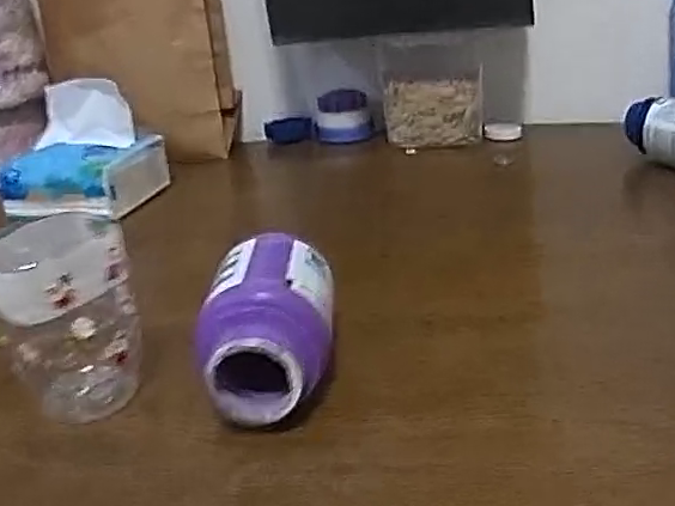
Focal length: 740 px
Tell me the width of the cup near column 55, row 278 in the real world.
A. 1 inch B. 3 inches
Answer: B
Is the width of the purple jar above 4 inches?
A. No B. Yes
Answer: A
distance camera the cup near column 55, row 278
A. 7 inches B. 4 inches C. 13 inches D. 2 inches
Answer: C
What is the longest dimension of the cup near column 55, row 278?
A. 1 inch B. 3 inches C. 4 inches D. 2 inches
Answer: C
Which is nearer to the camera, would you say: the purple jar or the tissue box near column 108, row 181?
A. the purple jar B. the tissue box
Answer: A
